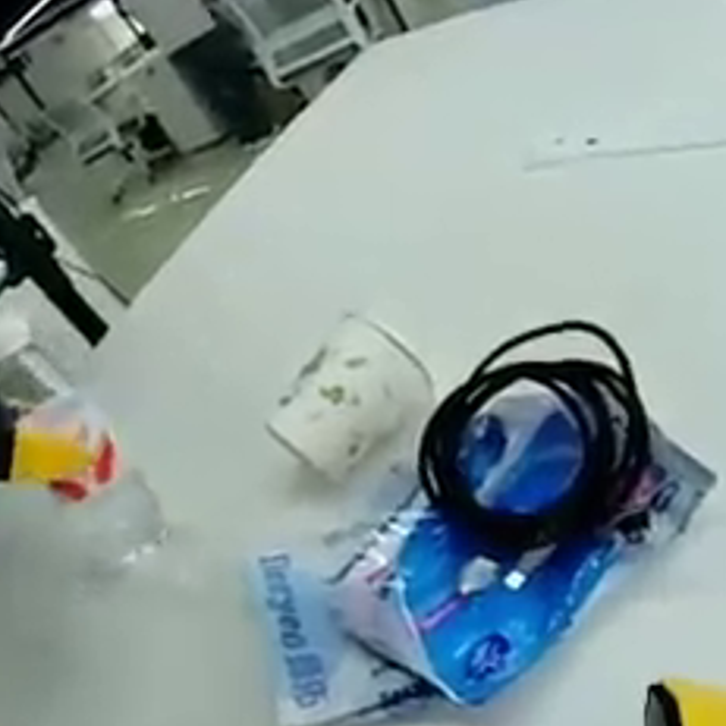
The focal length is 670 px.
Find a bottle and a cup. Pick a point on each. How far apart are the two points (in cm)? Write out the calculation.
Bottle: pixel (117, 523), depth: about 40.1 cm
Cup: pixel (363, 385), depth: about 35.2 cm
Offset across the image: about 16.9 cm
Depth offset = 40.1 - 35.2 = 4.9 cm
Total distance = sqrt(offset across the image^2 + depth offset^2) = sqrt(16.9^2 + 4.9^2) = 17.6 cm
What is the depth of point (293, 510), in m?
0.39
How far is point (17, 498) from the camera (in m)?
0.58
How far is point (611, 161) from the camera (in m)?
0.47
